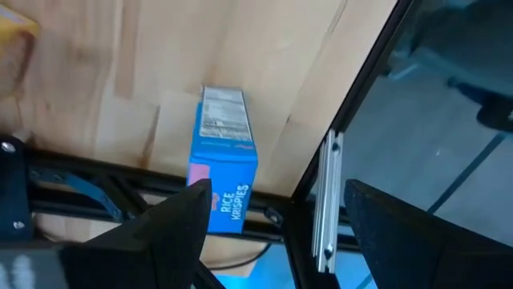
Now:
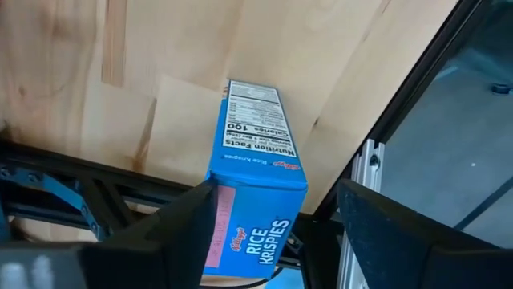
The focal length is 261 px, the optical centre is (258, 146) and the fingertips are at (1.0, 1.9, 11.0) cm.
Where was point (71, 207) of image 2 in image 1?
[91, 200]
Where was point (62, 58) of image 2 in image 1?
[83, 78]
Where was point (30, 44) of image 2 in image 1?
[57, 68]
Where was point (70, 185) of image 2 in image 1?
[91, 181]
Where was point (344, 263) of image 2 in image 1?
[316, 230]
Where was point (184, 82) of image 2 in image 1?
[183, 92]
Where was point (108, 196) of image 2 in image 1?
[123, 189]
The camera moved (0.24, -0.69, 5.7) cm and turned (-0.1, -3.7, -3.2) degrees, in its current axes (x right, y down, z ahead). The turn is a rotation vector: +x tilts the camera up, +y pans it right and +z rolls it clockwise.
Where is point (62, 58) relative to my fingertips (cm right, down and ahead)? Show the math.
In image 1: (83, 78)
Lens distortion: small
Corrected for the turn = (83, 78) rotated by (0.1, 3.7, 3.2) degrees = (110, 71)
Shift in x = 110 - 62 = 48 px
Pixels from centre = 110 - 258 = -148 px
Depth = (focal length * move right - pixels from centre * move ahead) / shift = (261 * 0.24 - (-148) * 5.7) / 48 = (62.64 - (-843.6)) / 48 = 906.24 / 48 = 18.9 cm
Right of the camera ≈ -14.4 cm
Down from the camera ≈ -6.5 cm
From the fingertips = (right, down, depth) - fingertips = (-14.4, -6.5, 18.9) - (1.0, 1.9, 11.0) = (-15.4, -8.4, 7.9) cm
Between the fingers? no
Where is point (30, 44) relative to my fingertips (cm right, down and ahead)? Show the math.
In image 1: (57, 68)
Lens distortion: small
Corrected for the turn = (57, 68) rotated by (0.1, 3.7, 3.2) degrees = (87, 61)
Shift in x = 87 - 30 = 57 px
Pixels from centre = 87 - 258 = -171 px
Depth = (focal length * move right - pixels from centre * move ahead) / shift = (261 * 0.24 - (-171) * 5.7) / 57 = (62.64 - (-974.7)) / 57 = 1037.34 / 57 = 18.2 cm
Right of the camera ≈ -16.1 cm
Down from the camera ≈ -7.2 cm
From the fingertips = (right, down, depth) - fingertips = (-16.1, -7.2, 18.2) - (1.0, 1.9, 11.0) = (-17.1, -9.1, 7.2) cm
Between the fingers? no
